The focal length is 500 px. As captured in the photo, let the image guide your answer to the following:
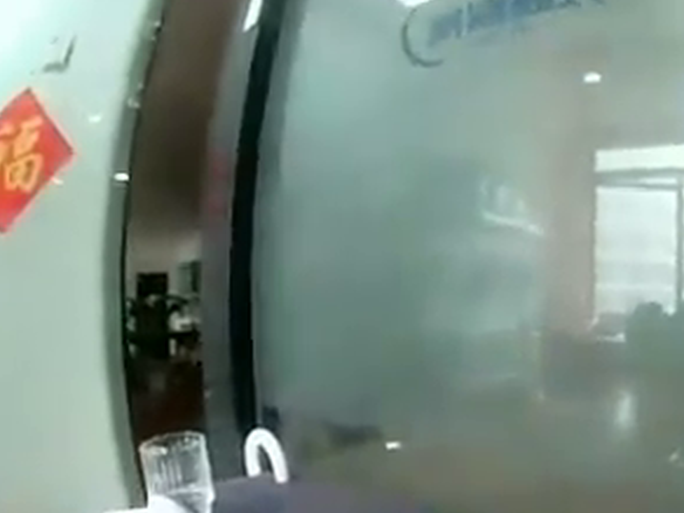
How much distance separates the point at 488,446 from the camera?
1.413 ft

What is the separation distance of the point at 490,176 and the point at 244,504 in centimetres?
44.1

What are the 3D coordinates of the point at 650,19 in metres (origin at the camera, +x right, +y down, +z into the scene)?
(0.231, -0.225, 0.340)

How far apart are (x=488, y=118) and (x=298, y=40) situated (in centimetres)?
41.5

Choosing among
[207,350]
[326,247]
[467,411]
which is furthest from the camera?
[207,350]

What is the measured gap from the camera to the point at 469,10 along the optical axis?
491 mm

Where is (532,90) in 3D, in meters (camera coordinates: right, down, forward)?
(0.159, -0.161, 0.422)

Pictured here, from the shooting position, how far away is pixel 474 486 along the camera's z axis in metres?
0.44

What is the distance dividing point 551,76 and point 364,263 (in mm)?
286

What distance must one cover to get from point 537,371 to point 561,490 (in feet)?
0.37

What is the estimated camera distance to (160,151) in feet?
4.46

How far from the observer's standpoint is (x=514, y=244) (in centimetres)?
42.3

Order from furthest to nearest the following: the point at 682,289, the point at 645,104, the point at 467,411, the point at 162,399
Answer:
the point at 162,399, the point at 467,411, the point at 645,104, the point at 682,289

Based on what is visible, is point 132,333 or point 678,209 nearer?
point 678,209

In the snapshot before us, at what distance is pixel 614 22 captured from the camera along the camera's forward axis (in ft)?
1.20

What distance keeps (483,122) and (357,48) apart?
0.836 feet

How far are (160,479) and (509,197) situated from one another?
1.516 ft

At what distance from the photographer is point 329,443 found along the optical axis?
0.62 m

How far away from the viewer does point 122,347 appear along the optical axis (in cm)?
149.1

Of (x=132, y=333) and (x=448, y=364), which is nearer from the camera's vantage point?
(x=448, y=364)

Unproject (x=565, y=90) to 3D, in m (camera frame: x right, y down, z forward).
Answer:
(0.180, -0.157, 0.396)

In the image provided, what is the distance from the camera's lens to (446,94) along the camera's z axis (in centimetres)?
50.1

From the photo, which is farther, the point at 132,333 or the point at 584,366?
the point at 132,333
